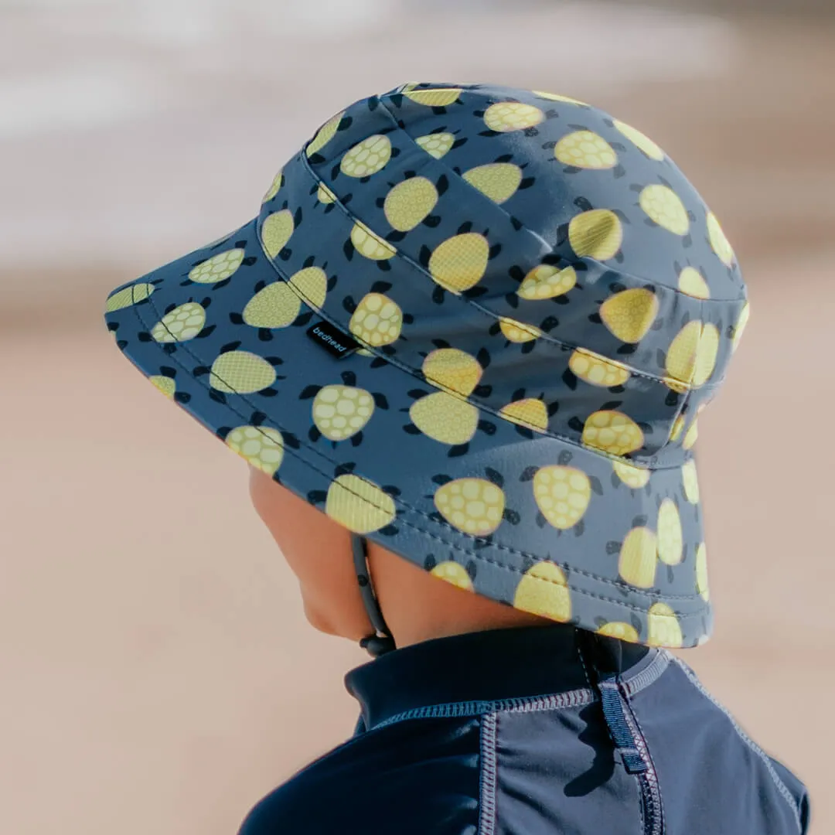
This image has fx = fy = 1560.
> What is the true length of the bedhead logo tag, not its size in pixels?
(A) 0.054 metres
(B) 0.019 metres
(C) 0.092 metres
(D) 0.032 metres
B
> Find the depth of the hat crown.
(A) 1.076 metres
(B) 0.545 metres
B
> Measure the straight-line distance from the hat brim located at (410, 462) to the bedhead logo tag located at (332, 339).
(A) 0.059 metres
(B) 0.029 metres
A
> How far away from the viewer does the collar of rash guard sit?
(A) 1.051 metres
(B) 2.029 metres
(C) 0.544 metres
C
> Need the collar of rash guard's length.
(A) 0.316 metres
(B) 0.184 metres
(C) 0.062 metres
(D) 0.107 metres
D
